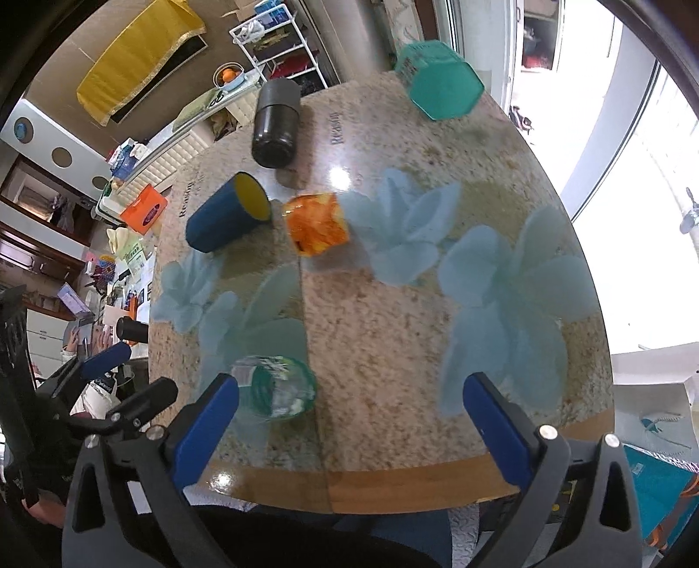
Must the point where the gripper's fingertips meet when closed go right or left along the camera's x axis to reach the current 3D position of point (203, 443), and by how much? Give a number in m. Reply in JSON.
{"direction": "left", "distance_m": 0.054}

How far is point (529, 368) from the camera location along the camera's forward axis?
0.207 meters

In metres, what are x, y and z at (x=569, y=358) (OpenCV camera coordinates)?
(0.214, 0.060, 0.195)

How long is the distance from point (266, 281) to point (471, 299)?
0.232m

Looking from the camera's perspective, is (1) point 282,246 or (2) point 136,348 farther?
(2) point 136,348

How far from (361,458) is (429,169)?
328 mm

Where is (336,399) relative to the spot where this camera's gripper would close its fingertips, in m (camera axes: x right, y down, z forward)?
(-0.018, 0.065, 0.126)

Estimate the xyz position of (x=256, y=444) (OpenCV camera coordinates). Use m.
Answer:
(-0.113, 0.172, 0.267)

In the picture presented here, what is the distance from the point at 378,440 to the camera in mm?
233

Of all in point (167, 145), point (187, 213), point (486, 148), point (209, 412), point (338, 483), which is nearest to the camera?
point (209, 412)

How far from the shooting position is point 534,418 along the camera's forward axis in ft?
0.634

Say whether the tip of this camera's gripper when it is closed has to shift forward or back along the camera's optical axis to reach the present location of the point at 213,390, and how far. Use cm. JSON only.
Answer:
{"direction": "back", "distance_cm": 3.7}

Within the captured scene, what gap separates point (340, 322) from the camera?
0.273m

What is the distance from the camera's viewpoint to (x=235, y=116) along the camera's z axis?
129.9 cm

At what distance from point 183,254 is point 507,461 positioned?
477 millimetres

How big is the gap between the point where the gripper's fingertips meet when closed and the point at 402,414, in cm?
13.5

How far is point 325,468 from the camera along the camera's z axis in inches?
9.41

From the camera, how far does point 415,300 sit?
0.257m

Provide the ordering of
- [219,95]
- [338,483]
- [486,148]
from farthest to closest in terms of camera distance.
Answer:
[219,95] > [486,148] > [338,483]

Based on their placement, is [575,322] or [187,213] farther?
[187,213]

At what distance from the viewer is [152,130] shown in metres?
1.430

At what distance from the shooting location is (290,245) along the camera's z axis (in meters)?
0.315

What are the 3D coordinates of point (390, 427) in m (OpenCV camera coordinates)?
(0.036, 0.123, 0.233)

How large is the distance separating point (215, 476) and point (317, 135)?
0.519m

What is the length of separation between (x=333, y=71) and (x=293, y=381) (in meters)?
1.732

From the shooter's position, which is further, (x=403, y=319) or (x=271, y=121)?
(x=271, y=121)

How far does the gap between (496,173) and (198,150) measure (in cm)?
200.3
